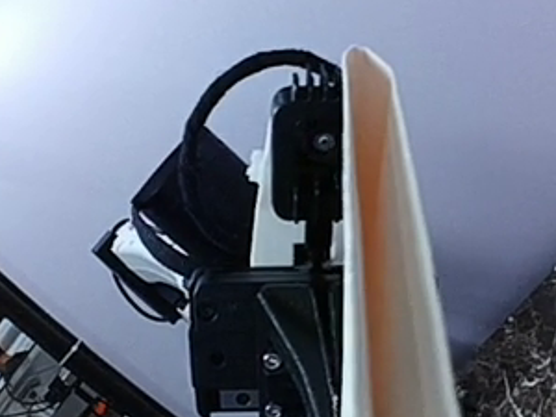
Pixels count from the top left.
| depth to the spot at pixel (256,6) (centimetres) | 69 |
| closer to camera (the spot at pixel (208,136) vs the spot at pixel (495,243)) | spot at pixel (208,136) |
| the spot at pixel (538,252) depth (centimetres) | 75 |
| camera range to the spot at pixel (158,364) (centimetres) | 77 |
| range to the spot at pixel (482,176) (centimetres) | 73 |
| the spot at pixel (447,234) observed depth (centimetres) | 75 |
